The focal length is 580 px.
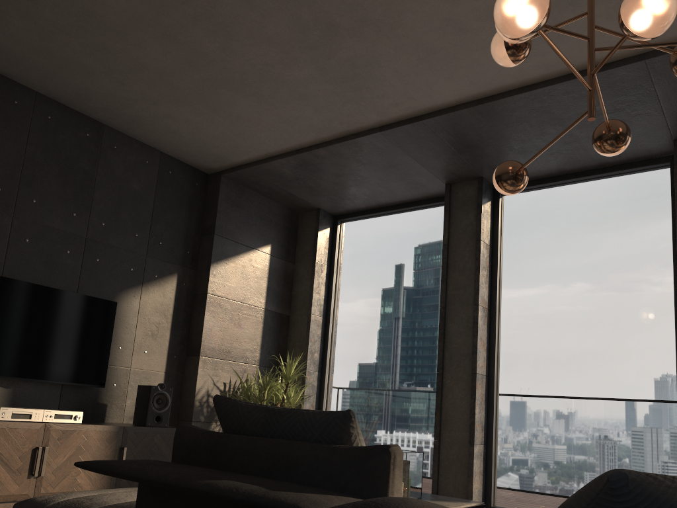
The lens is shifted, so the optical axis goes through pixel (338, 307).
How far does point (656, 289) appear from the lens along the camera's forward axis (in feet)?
15.1

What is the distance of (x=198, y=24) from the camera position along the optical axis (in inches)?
142

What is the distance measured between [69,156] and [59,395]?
193 cm

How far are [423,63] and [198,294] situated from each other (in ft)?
9.91

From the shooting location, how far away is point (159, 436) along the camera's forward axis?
468 cm

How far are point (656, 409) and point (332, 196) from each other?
3578 mm

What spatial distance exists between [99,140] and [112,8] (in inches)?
64.4

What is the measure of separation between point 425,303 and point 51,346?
11.0ft

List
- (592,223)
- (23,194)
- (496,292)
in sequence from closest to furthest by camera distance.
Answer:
(23,194) → (592,223) → (496,292)

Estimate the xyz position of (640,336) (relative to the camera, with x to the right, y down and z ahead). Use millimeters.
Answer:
(2375, 226, 4594)

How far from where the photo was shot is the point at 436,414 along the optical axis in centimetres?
518

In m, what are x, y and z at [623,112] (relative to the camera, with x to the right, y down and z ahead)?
(2.02, -1.38, 4.13)

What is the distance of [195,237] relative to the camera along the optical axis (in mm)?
5739

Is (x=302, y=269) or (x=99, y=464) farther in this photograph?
(x=302, y=269)

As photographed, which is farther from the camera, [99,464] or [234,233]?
[234,233]

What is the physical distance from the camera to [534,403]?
4.98 metres

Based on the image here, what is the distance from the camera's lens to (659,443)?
4377 millimetres

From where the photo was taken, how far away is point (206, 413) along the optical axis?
5494 mm

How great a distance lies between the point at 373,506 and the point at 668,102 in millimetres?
4012

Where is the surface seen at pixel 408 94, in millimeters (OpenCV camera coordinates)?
(502, -1531, 4206)

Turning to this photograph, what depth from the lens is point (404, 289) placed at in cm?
599

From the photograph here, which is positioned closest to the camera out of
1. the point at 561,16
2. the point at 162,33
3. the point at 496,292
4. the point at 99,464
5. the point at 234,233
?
the point at 99,464
